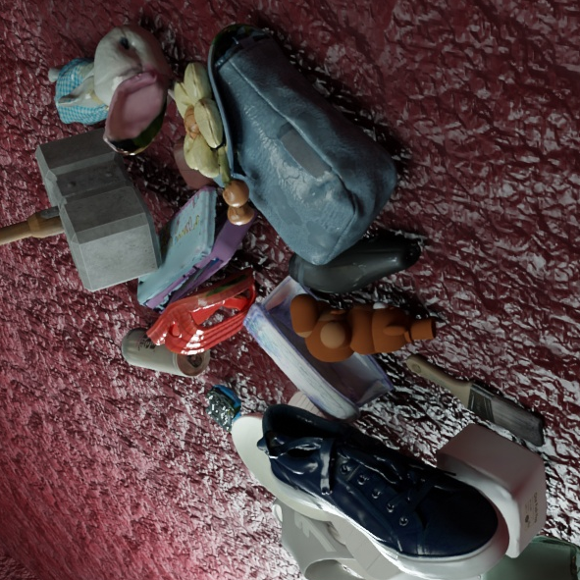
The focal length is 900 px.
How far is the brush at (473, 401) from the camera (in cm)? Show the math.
Opposite edges: (405, 360), (544, 435)
Actual size across the view: about 14.9 cm
Apparent size = sqrt((544 - 405)^2 + (435 - 360)^2) = 158 px
Distance from the camera = focal length * actual size / apparent size = 900 * 14.9 / 158 = 84.9 cm
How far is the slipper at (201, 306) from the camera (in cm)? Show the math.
Opposite edges: (149, 339), (256, 292)
Actual size across the view: about 13.0 cm
Apparent size = sqrt((256 - 149)^2 + (339 - 292)^2) = 117 px
Distance from the camera = focal length * actual size / apparent size = 900 * 13.0 / 117 = 100.0 cm
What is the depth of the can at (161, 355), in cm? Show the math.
Opposite edges: (121, 340), (205, 370)
Actual size across the view: about 11.7 cm
Apparent size = sqrt((205 - 121)^2 + (370 - 340)^2) = 89 px
Distance from the camera = focal length * actual size / apparent size = 900 * 11.7 / 89 = 118.3 cm
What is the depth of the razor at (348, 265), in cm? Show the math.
Opposite edges: (294, 280), (420, 247)
Actual size across the view: about 11.5 cm
Apparent size = sqrt((420 - 294)^2 + (280 - 247)^2) = 130 px
Distance from the camera = focal length * actual size / apparent size = 900 * 11.5 / 130 = 79.6 cm
